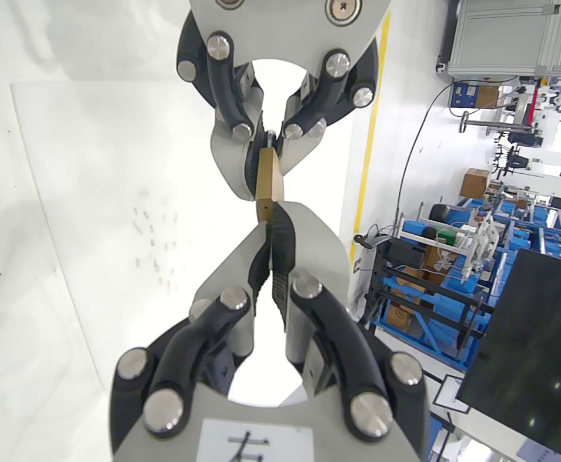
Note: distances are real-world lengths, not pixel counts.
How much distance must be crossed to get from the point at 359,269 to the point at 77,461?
2607mm

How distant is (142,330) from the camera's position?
0.289 meters

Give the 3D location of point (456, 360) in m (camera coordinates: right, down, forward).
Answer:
(1.627, 1.188, 2.648)

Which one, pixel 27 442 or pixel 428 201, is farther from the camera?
pixel 428 201

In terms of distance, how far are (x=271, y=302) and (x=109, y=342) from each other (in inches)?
9.68

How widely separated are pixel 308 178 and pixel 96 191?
29.0 cm

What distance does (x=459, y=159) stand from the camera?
4.492 m

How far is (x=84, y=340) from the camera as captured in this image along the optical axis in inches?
9.70

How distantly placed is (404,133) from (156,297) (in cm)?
281.5

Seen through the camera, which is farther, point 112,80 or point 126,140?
point 126,140

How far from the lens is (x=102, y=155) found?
20.9 centimetres

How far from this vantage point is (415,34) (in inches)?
85.81

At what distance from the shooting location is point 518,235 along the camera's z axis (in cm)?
457.2

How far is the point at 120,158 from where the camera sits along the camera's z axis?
0.220 metres

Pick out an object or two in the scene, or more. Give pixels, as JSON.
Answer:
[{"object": "lock", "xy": [269, 178]}]

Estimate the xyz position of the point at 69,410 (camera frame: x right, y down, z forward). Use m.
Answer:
(-0.211, 0.183, 0.258)

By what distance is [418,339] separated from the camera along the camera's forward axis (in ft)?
9.560

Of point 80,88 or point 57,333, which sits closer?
point 80,88
